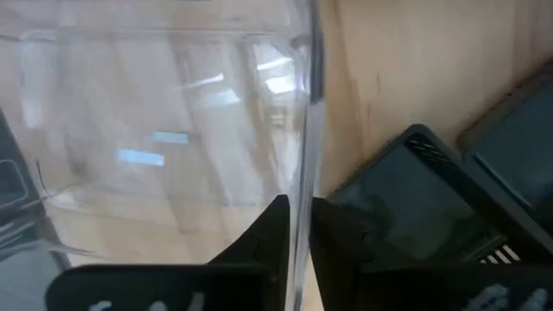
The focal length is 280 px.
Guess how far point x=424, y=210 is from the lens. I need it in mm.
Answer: 238 mm.
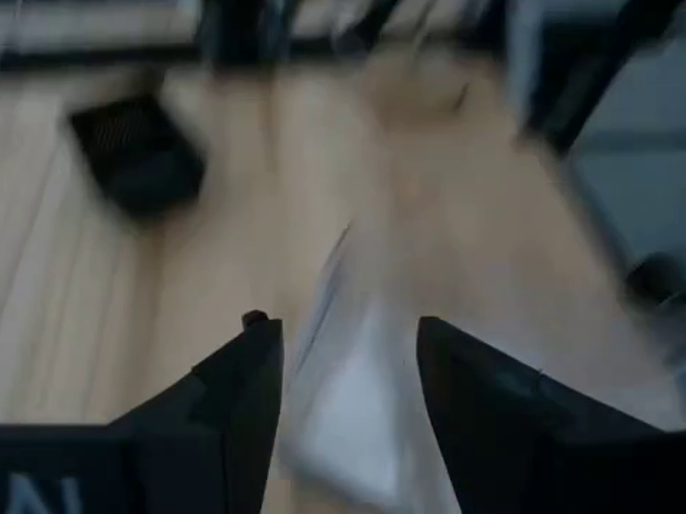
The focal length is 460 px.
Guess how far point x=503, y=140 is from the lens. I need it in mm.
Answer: 556 mm.
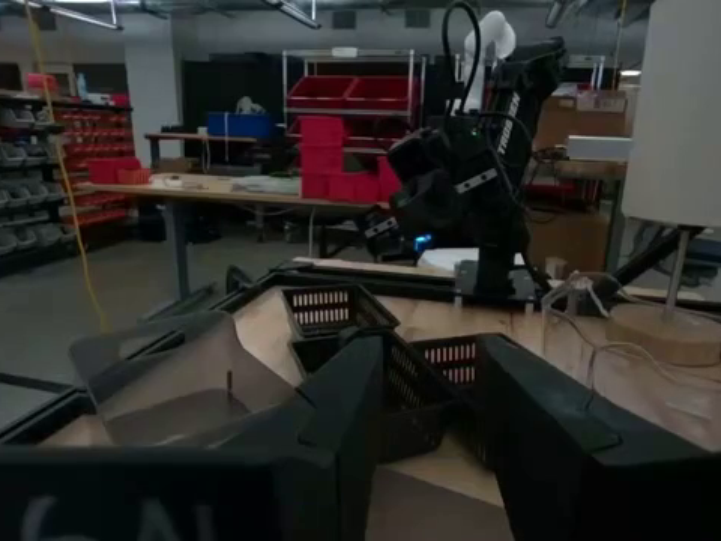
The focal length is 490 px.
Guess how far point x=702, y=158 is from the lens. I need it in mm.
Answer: 520 mm.
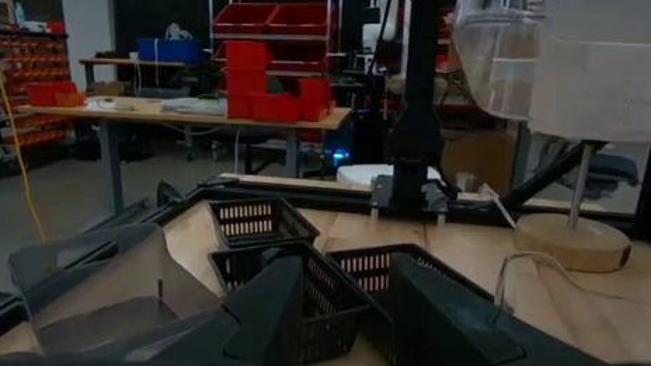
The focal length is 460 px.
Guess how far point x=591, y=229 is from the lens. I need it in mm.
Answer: 650 mm.
